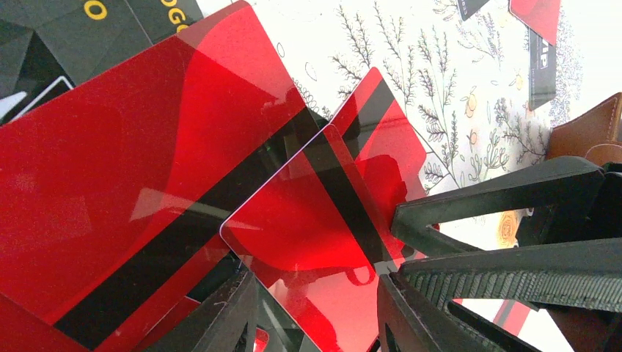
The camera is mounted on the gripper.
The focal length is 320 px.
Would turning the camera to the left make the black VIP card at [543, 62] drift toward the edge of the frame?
yes
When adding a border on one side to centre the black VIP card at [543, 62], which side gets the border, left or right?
right
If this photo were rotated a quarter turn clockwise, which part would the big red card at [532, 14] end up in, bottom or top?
bottom
